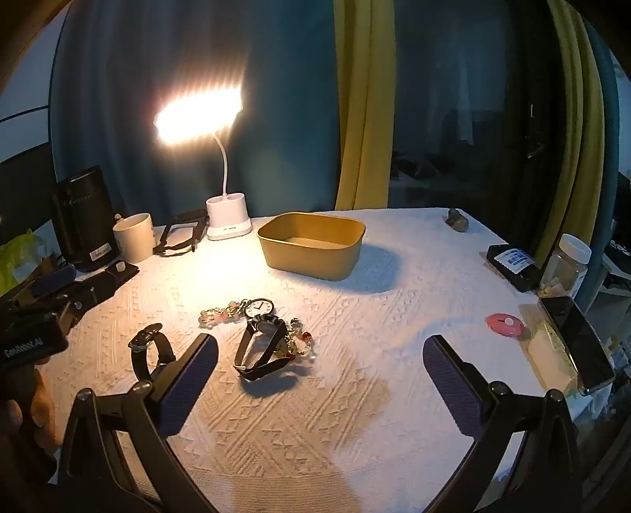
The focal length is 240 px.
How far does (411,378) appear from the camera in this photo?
212 mm

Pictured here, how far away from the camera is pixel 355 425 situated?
176 mm

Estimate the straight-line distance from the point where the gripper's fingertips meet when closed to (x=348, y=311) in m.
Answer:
0.180

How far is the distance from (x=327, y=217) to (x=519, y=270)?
1.171 feet

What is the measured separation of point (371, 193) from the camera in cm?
58.4

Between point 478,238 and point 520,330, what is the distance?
0.298m

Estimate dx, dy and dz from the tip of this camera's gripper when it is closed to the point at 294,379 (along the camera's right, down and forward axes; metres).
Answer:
(-0.026, 0.079, 0.092)

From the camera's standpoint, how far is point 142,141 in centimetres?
45.2

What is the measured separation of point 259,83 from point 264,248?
386 millimetres

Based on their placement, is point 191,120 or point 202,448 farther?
point 191,120

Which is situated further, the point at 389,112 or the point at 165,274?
the point at 389,112

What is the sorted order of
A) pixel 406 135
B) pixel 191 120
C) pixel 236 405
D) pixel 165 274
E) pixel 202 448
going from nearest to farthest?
1. pixel 202 448
2. pixel 236 405
3. pixel 191 120
4. pixel 165 274
5. pixel 406 135

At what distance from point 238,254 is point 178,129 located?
264 mm

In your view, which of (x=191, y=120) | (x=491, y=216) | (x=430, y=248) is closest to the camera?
(x=191, y=120)

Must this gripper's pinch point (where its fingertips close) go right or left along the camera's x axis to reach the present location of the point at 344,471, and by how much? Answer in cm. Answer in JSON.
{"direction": "right", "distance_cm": 1.9}

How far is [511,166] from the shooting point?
753mm

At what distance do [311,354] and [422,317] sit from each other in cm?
14.8

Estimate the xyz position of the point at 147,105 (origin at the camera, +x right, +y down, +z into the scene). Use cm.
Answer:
(-44.2, -40.7, 39.9)

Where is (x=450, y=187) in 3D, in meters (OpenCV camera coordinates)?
(0.585, -0.339, 0.920)

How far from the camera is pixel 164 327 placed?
27.3 centimetres

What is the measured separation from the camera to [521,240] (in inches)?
30.65

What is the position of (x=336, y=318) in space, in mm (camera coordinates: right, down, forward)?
(22, 67, 294)

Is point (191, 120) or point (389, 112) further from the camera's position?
point (389, 112)

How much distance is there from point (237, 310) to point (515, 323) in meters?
0.372

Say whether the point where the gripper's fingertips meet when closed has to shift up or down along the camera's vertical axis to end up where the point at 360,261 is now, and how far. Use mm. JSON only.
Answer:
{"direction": "up", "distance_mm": 41}

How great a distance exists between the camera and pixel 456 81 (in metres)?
0.743

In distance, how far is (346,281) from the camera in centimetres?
35.9
